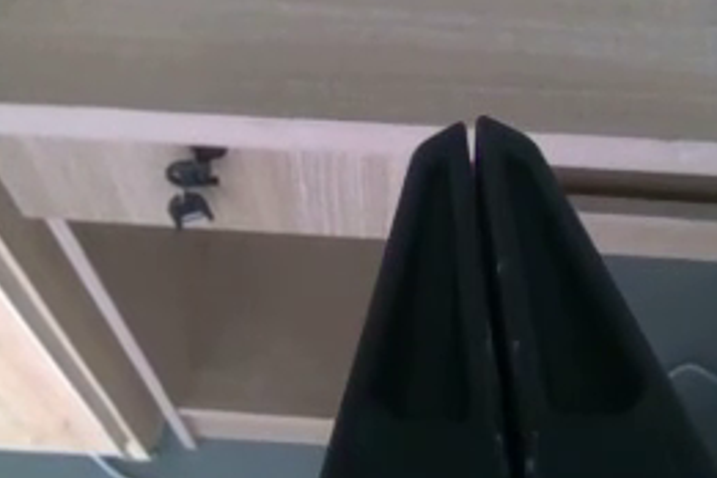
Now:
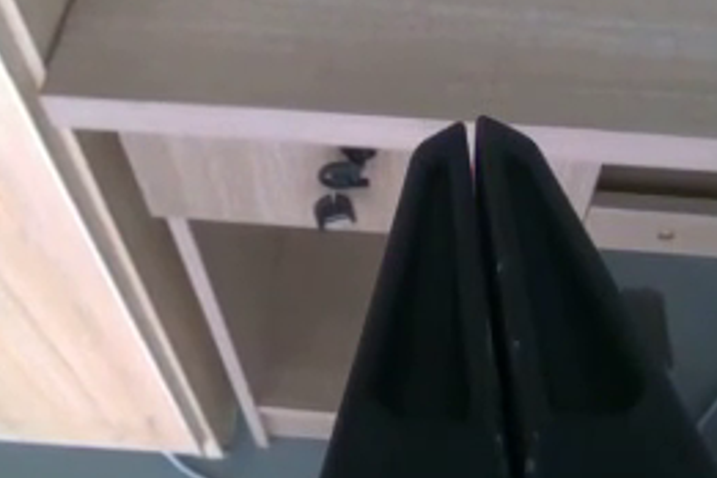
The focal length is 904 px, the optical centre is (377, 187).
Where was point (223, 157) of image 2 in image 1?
[79, 157]
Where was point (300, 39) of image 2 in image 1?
[145, 39]
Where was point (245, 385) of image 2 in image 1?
[160, 387]
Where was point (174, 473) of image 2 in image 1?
[102, 477]
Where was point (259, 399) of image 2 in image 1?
[178, 401]
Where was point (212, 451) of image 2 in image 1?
[137, 454]
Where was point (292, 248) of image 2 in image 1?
[219, 250]
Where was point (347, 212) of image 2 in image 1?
[203, 211]
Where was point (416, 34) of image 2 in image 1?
[260, 32]
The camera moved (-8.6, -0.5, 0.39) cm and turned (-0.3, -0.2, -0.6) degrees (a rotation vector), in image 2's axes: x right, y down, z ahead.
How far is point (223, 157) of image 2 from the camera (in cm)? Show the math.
Same point in image 1: (79, 157)
Lens distortion: small
Without the rotation = (79, 157) rotated by (0.3, 0.2, 0.6) degrees = (83, 149)
Parallax in x = 83 - 223 = -140 px
Pixels from centre = 83 - 377 = -294 px
Depth = (focal length * move right - pixels from centre * move ahead) / parallax = (904 * (-8.6) - (-294) * 0.39) / (-140) = (-7774.4 - (-114.66)) / (-140) = -7659.74 / (-140) = 54.7 cm
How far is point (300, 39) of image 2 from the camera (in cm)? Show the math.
Same point in image 1: (145, 39)
Lens distortion: small
Without the rotation = (145, 39) rotated by (0.3, 0.2, 0.6) degrees = (150, 32)
Parallax in x = 150 - 300 = -150 px
Pixels from centre = 150 - 377 = -227 px
Depth = (focal length * move right - pixels from centre * move ahead) / parallax = (904 * (-8.6) - (-227) * 0.39) / (-150) = (-7774.4 - (-88.53)) / (-150) = -7685.87 / (-150) = 51.2 cm
